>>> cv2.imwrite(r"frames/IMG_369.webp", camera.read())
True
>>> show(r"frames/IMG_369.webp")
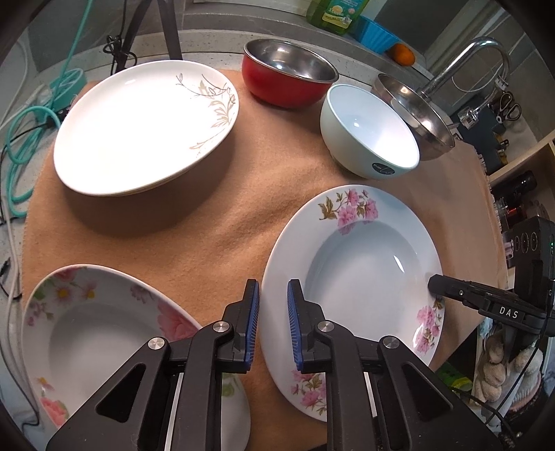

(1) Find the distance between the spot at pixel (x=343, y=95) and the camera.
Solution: The camera depth at the spot at pixel (x=343, y=95) is 17.4 cm.
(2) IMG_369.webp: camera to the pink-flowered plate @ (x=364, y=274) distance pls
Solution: From where the picture was taken, the pink-flowered plate @ (x=364, y=274) is about 16.4 cm away.
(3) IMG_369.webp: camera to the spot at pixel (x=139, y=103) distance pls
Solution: Measured from the camera, the spot at pixel (x=139, y=103) is 15.6 cm away.
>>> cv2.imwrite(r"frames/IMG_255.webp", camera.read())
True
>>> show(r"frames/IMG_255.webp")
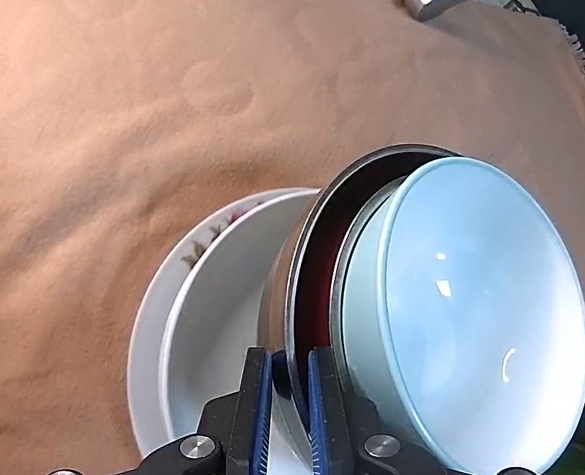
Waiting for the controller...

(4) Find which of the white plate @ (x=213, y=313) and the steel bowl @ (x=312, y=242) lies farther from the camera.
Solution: When the white plate @ (x=213, y=313) and the steel bowl @ (x=312, y=242) are compared by camera distance, the farther is the white plate.
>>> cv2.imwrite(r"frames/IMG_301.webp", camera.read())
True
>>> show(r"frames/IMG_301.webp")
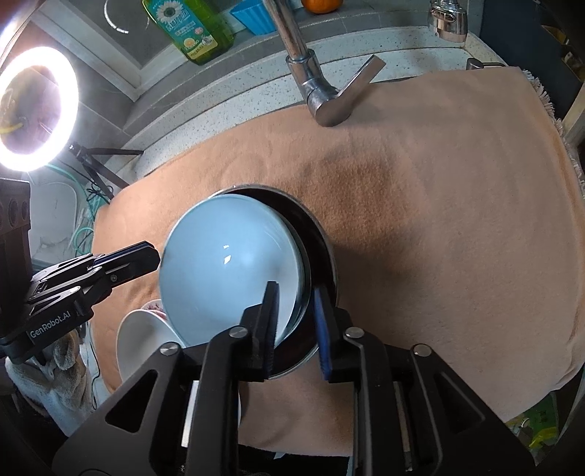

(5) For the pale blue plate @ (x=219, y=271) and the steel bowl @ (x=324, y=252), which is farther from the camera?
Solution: In terms of distance to the camera, between the pale blue plate @ (x=219, y=271) and the steel bowl @ (x=324, y=252) the larger belongs to the pale blue plate.
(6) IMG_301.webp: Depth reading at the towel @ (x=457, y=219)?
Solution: Looking through the camera, the towel @ (x=457, y=219) is about 16.4 cm away.
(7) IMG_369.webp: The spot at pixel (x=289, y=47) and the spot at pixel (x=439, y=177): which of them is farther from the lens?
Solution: Of the spot at pixel (x=289, y=47) and the spot at pixel (x=439, y=177), the one with the larger depth is the spot at pixel (x=439, y=177).
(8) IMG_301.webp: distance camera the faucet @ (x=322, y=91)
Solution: The picture puts the faucet @ (x=322, y=91) at a depth of 19.8 cm.
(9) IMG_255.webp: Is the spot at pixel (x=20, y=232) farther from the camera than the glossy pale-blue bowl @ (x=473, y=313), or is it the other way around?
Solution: As for the spot at pixel (x=20, y=232) and the glossy pale-blue bowl @ (x=473, y=313), the farther away is the spot at pixel (x=20, y=232).
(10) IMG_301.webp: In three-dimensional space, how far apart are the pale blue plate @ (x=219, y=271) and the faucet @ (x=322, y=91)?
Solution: Measured point to point, the pale blue plate @ (x=219, y=271) and the faucet @ (x=322, y=91) are 19.7 cm apart.
